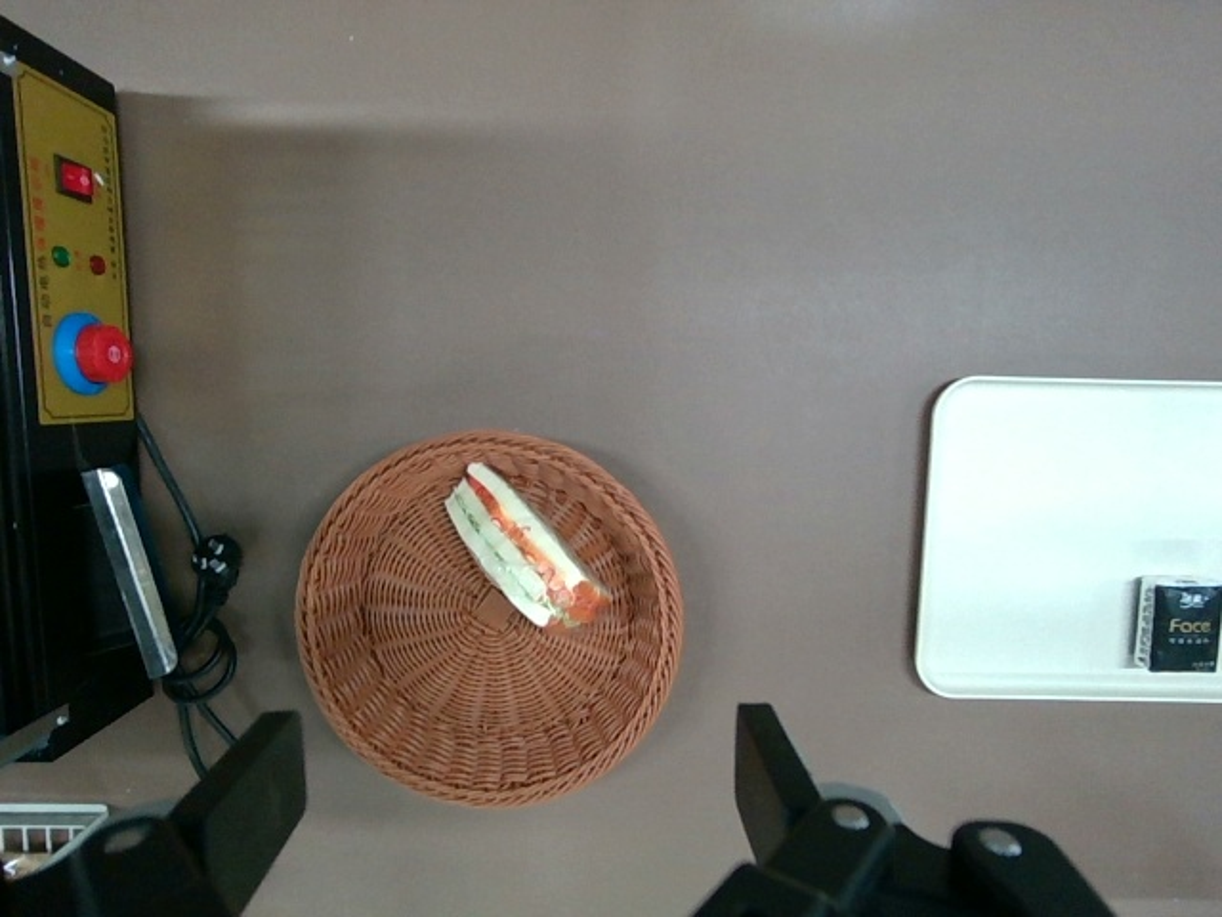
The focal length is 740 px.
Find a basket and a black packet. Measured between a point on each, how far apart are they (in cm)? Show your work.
Basket: pixel (382, 650), depth ~ 59.9 cm
Black packet: pixel (1180, 625), depth ~ 60.0 cm
Gap across the image ~ 65.0 cm
Depth gap = 60.0 - 59.9 = 0.1 cm
Straight-line distance = sqrt(gap across the image**2 + depth gap**2) = sqrt(65.0**2 + 0.1**2) = 65.0 cm
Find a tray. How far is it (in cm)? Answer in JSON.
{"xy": [1030, 535], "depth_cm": 60.6}
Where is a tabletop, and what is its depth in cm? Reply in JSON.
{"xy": [766, 251], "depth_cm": 58.2}
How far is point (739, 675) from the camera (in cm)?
62.1
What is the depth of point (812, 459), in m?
0.601
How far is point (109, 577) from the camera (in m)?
0.537
